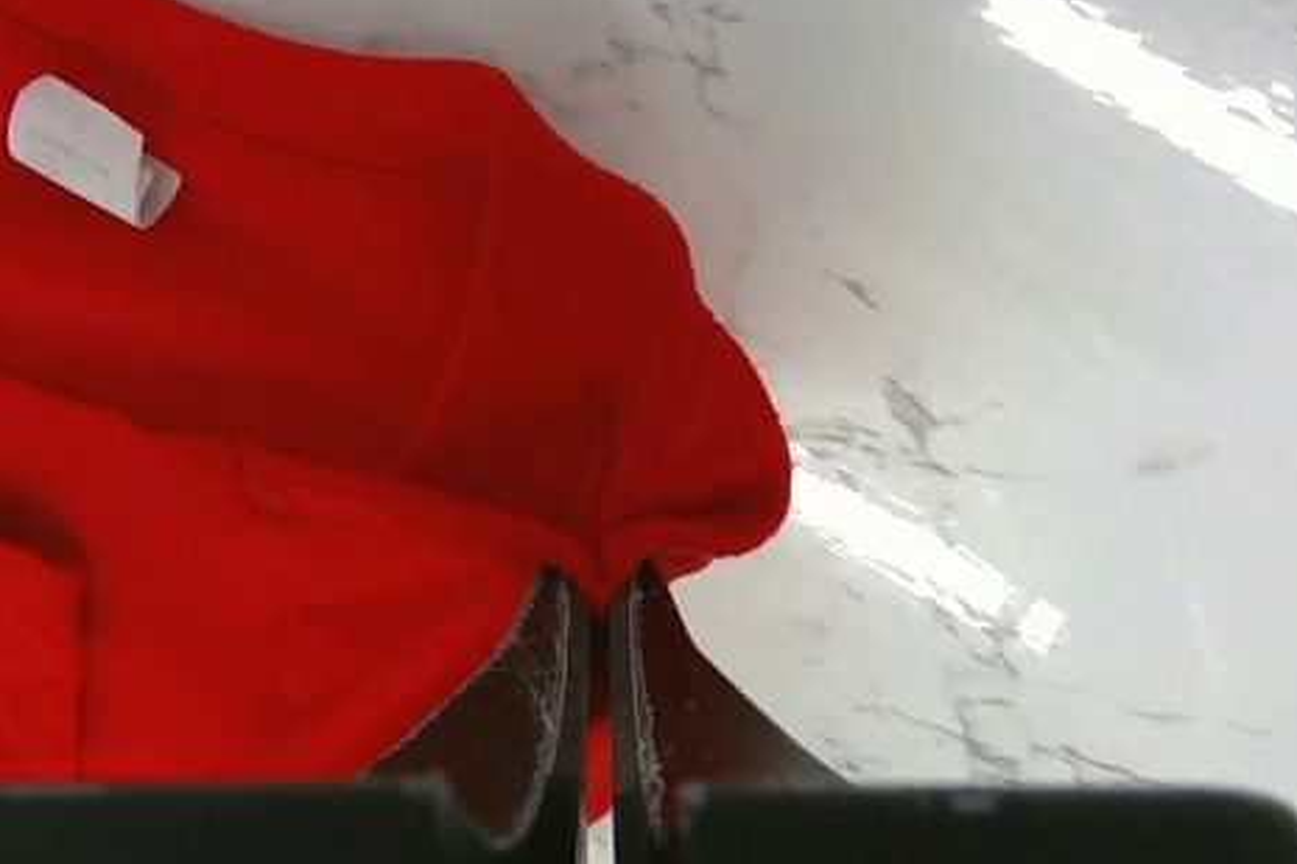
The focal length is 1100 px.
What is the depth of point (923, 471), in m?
0.180
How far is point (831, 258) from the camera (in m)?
0.169
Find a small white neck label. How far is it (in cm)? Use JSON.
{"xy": [68, 138], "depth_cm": 17.5}
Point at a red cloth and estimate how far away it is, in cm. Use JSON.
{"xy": [191, 496], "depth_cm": 19.5}
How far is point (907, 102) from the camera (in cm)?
15.7
